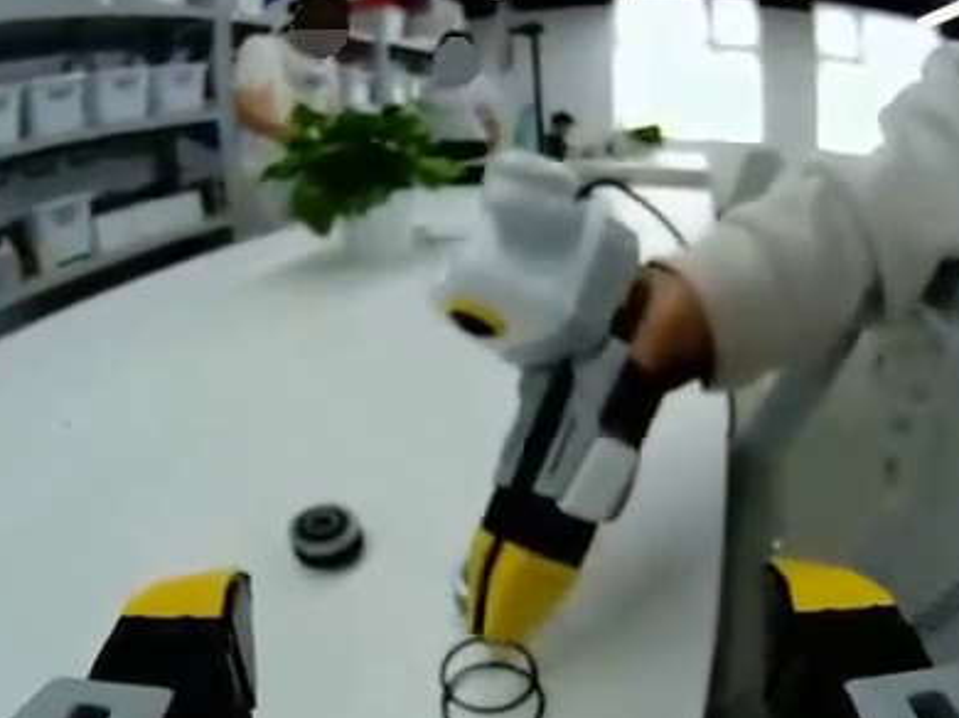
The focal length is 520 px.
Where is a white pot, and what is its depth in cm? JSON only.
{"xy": [377, 234], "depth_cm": 91.5}
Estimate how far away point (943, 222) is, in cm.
19.6
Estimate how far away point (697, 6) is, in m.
4.295
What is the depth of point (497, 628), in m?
0.185
